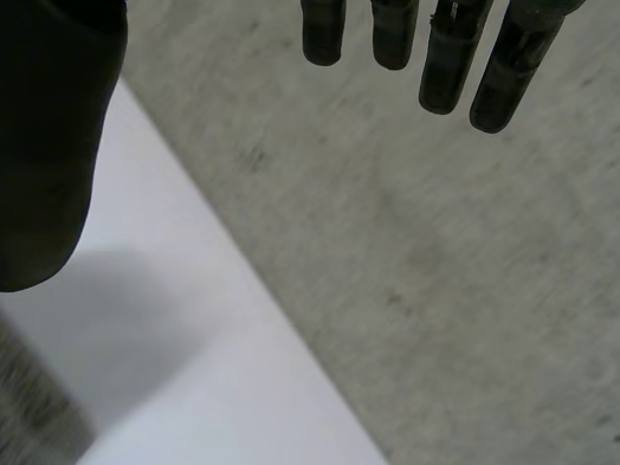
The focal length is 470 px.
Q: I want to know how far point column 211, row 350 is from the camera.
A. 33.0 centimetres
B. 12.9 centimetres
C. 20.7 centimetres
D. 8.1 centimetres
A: A
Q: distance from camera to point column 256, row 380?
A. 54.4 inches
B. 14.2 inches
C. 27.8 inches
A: B
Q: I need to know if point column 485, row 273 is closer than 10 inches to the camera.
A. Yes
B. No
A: B
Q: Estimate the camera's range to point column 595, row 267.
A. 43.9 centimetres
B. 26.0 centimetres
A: A
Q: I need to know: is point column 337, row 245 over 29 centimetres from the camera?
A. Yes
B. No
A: A
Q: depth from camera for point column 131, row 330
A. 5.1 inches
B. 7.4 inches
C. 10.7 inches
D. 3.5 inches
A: C
